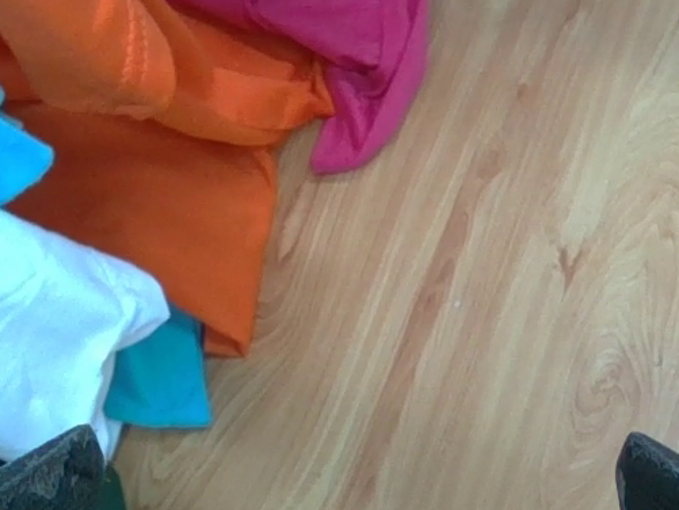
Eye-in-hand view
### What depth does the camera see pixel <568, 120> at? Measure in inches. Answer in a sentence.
The camera is separated from pixel <568, 120> by 19.4 in.

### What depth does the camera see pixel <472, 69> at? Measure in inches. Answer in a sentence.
The camera is separated from pixel <472, 69> by 20.6 in.

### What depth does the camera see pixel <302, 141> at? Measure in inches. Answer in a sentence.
The camera is separated from pixel <302, 141> by 21.0 in.

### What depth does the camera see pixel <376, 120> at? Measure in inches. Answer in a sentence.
The camera is separated from pixel <376, 120> by 19.9 in.

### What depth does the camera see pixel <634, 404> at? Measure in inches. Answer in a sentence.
The camera is separated from pixel <634, 404> by 16.5 in.

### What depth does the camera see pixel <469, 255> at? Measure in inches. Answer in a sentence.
The camera is separated from pixel <469, 255> by 18.7 in.

